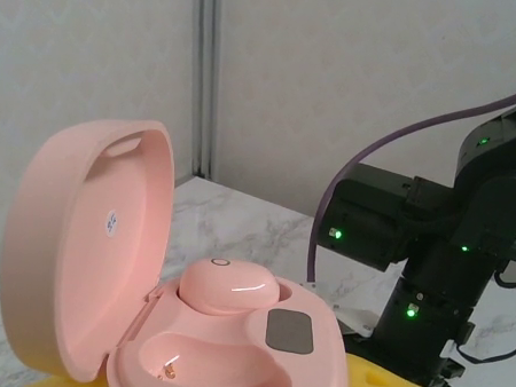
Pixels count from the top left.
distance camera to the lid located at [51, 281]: 67 millimetres
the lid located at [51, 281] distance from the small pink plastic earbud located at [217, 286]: 42 millimetres
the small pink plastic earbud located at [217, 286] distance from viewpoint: 101 millimetres
